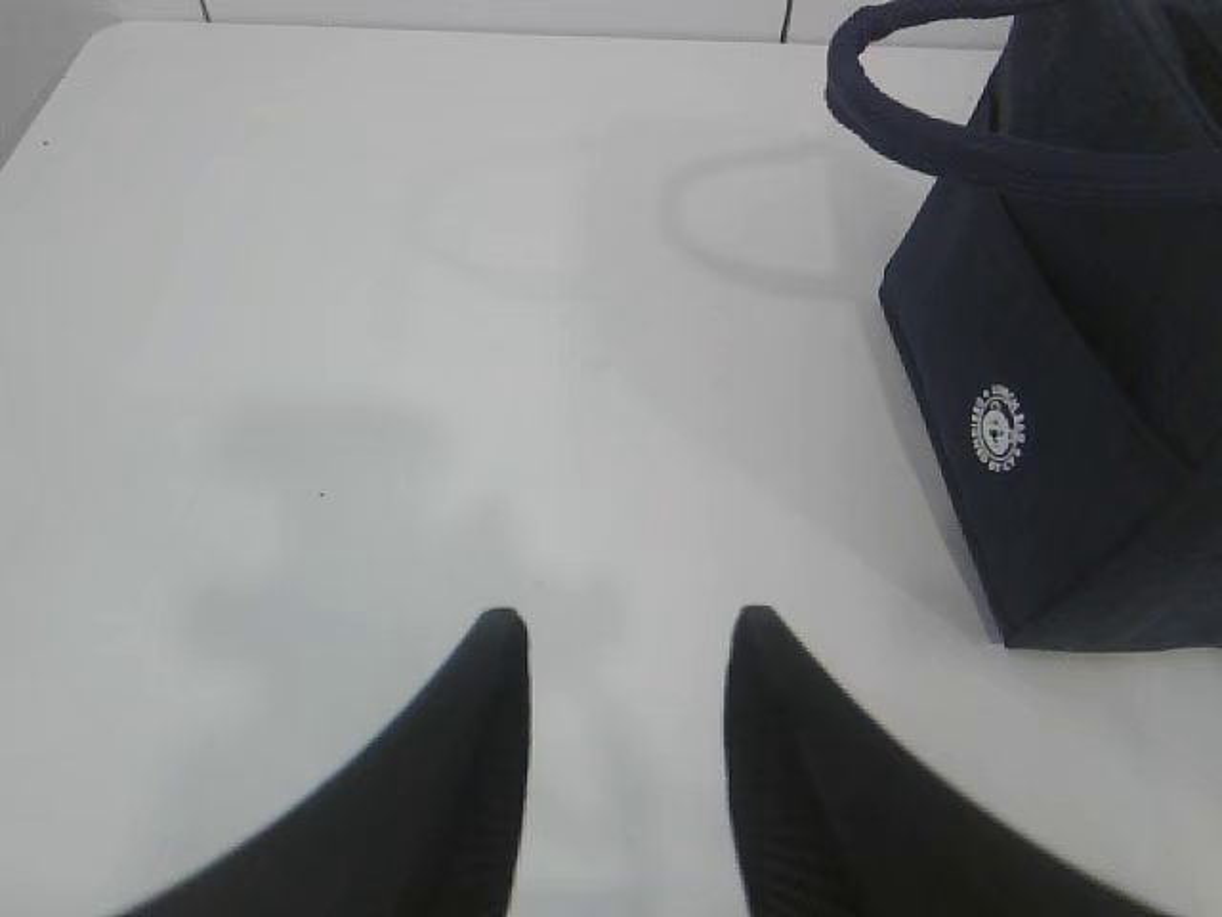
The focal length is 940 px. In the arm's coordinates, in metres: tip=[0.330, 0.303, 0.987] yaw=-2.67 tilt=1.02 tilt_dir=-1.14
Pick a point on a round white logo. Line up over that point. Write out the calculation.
Round white logo: at (1003, 426)
Where the gripper would land: (579, 913)
Gap right in the picture: about 0.119 m
Gap up in the picture: about 0.120 m
Picture right, in the arm's axes = (cos(yaw), sin(yaw)) = (cos(-2.67), sin(-2.67)) = (-0.891, -0.454)
Picture up, in the arm's axes = (-sin(yaw), cos(yaw)) = (0.454, -0.891)
Move = gap right * picture right + gap up * picture up = 0.119 * (-0.891, -0.454) + 0.120 * (0.454, -0.891) = (-0.052, -0.161) m
Target = tip + move = (0.330, 0.303) + (-0.052, -0.161) = (0.278, 0.142) m
Length of the move = sqrt((-0.052)^2 + (-0.161)^2) = 0.169 m
Lined up already (within 0.02 m)? 0.169 >= 0.02, so no
